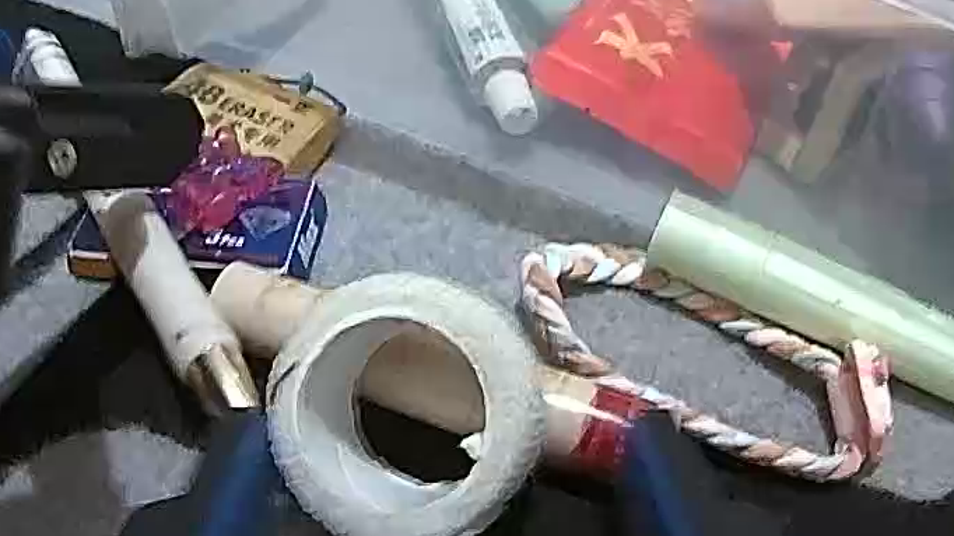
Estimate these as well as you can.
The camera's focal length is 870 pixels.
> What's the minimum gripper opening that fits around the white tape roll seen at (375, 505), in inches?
1.4
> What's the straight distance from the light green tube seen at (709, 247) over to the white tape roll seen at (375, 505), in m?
0.081
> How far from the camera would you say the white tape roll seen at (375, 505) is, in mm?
112
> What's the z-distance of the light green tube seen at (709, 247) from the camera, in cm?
15.6
